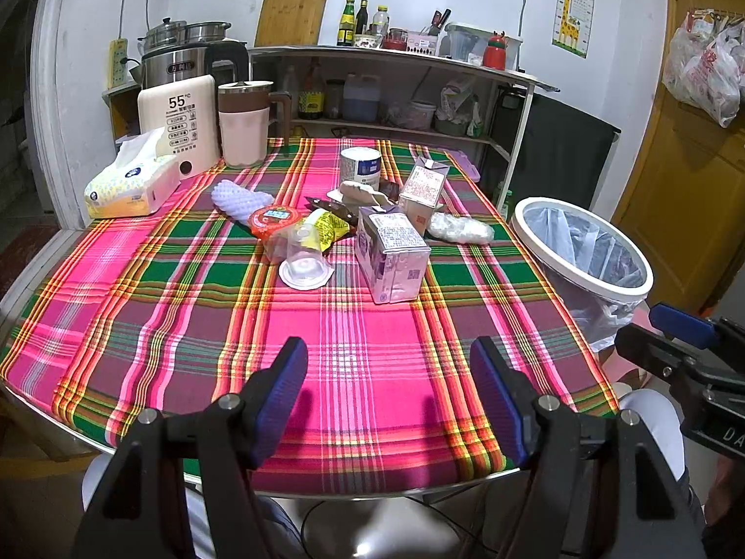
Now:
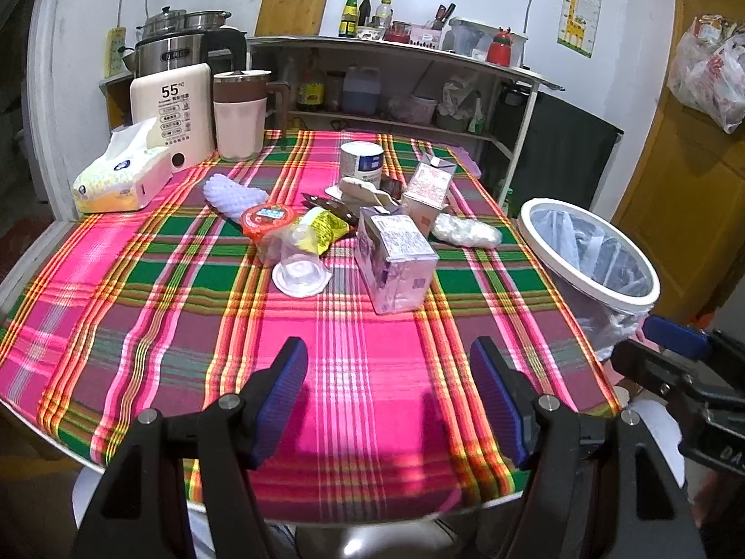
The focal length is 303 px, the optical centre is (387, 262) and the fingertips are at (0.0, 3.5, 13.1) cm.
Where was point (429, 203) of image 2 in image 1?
[424, 203]
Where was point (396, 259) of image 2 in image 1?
[391, 251]
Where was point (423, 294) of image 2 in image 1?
[418, 285]
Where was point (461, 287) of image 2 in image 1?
[455, 280]
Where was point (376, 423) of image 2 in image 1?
[375, 401]
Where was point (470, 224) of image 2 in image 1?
[464, 222]
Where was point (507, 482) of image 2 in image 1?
[499, 457]
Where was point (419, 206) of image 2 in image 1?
[415, 205]
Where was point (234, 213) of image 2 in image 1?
[242, 216]
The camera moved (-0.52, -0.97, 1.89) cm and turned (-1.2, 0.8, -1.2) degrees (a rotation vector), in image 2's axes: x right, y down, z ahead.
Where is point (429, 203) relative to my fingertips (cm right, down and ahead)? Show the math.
Match in image 1: (424, 203)
Lens distortion: small
With the camera's turn undone = (424, 203) rotated by (1.2, -0.8, 1.2) degrees = (421, 197)
Shift in x = 421 - 429 = -8 px, too small to triangulate
Depth by eye ~ 26.4 cm
Right of the camera ~ 3.8 cm
Down from the camera ~ -5.2 cm
From the fingertips = (right, down, depth) - fingertips = (3.8, -5.2, 26.4) - (0.0, 3.5, 13.1) = (3.8, -8.7, 13.3) cm
Between the fingers? no
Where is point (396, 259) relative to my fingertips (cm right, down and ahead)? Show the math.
Match in image 1: (391, 251)
Lens distortion: small
With the camera's turn undone = (391, 251) rotated by (1.2, -0.8, 1.2) degrees = (387, 245)
Shift in y = 245 - 259 = -14 px
Pixels from centre = 245 - 262 = -17 px
Depth = (focal length * move down - pixels from centre * move ahead) / shift = (303 * (-0.97) - (-17) * 1.89) / (-14) = (-293.91 - (-32.13)) / (-14) = -261.78 / (-14) = 18.7 cm
Right of the camera = (x - centre x) * depth / focal length = (396 - 387) * 18.7 / 303 = 0.6 cm
Down from the camera = (y - centre y) * depth / focal length = (259 - 262) * 18.7 / 303 = -0.2 cm
From the fingertips = (right, down, depth) - fingertips = (0.6, -0.2, 18.7) - (0.0, 3.5, 13.1) = (0.6, -3.7, 5.6) cm
Between the fingers? no
